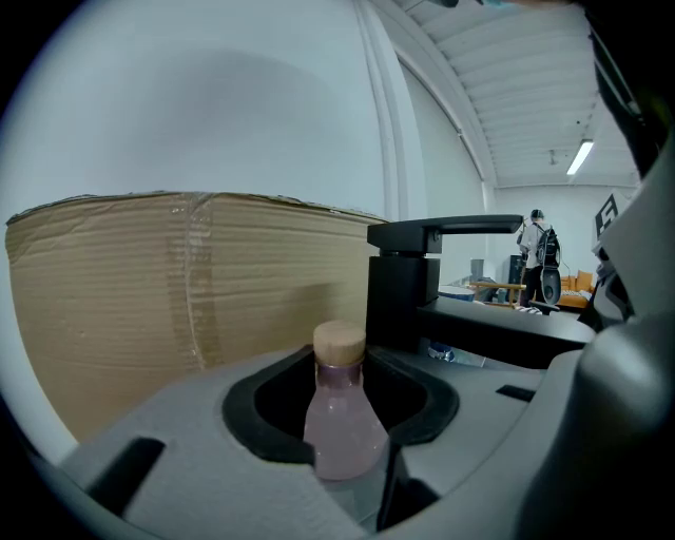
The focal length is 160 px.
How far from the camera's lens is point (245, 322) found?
13.2 cm

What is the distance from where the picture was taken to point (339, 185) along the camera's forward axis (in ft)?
0.717

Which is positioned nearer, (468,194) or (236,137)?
(236,137)

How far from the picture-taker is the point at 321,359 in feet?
0.291

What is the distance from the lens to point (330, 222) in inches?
6.95

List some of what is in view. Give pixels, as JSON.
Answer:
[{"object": "pink bottle", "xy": [343, 419]}]

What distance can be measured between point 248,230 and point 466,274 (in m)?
1.894

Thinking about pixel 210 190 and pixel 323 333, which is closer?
pixel 323 333

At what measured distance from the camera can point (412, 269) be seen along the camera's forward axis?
9.6 cm

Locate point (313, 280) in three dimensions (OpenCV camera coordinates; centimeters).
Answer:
(-2.6, 1.3, 17.0)

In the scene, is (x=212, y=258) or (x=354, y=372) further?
(x=212, y=258)

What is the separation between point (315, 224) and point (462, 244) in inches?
62.75

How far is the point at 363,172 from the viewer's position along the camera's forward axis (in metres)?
0.244

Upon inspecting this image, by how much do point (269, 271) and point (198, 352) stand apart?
0.103 metres

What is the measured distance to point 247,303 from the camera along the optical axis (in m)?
0.133

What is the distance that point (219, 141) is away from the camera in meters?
0.122

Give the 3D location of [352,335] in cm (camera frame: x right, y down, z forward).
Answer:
(0.9, 4.1, 9.2)

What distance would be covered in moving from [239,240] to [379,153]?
0.961 ft
